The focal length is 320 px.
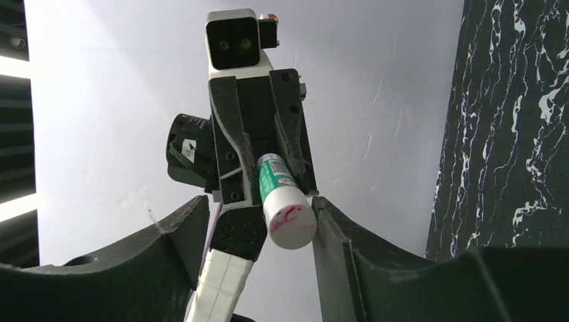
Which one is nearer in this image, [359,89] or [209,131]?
[209,131]

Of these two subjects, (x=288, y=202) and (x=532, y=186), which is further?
(x=532, y=186)

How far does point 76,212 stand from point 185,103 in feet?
1.301

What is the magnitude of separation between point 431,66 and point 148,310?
75.6cm

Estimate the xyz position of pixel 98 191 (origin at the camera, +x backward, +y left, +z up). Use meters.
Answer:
(-0.770, 0.460, -0.075)

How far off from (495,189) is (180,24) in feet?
2.240

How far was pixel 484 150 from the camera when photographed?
534 mm

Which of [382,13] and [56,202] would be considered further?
[56,202]

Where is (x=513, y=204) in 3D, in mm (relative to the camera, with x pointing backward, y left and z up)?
(-454, -321, -61)

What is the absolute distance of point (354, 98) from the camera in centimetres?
71.5

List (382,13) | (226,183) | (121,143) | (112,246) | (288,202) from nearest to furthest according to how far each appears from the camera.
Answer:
1. (112,246)
2. (288,202)
3. (226,183)
4. (382,13)
5. (121,143)

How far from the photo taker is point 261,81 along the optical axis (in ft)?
0.840

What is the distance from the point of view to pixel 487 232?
0.508 meters

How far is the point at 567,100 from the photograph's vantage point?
382 mm

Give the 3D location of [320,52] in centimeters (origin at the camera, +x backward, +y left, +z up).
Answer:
(-70.3, -7.8, 23.5)

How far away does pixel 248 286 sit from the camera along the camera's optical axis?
0.789 m

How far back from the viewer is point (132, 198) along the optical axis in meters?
0.770

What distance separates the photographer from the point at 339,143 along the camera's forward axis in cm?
73.1

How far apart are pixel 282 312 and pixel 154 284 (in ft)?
2.637

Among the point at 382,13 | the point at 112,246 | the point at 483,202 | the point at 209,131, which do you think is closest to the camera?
the point at 112,246

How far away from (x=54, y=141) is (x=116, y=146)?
157mm

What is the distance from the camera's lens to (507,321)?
0.030 metres

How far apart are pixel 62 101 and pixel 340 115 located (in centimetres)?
65.1
